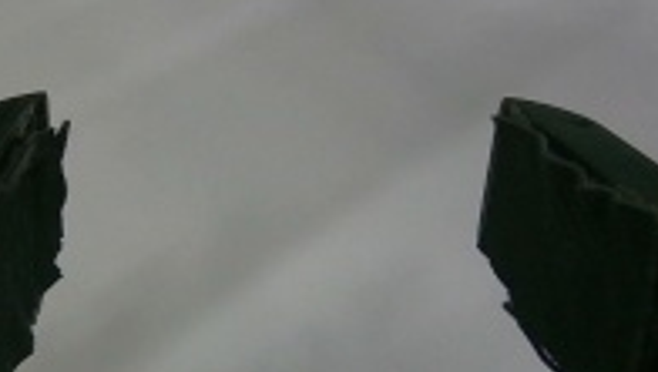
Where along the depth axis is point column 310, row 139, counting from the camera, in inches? Around 9.6 in.
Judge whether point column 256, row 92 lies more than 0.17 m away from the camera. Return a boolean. true
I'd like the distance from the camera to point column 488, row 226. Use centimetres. The camera is 10.5 cm from point column 488, row 226.
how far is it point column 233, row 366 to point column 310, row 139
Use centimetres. That's roughly 8.6 cm.
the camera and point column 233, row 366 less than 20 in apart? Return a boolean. true
